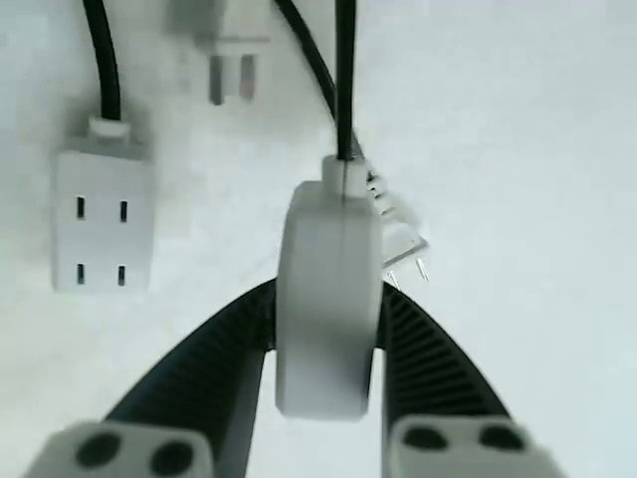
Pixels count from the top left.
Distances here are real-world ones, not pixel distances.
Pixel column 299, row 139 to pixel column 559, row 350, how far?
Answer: Close to 20.6 cm.
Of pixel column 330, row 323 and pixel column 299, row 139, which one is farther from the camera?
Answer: That would be pixel column 299, row 139.
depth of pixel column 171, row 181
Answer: Maybe 15.5 cm.
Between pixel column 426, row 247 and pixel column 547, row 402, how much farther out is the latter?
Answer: About 7.9 cm further away.
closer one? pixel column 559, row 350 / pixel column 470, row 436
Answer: Going with pixel column 470, row 436.
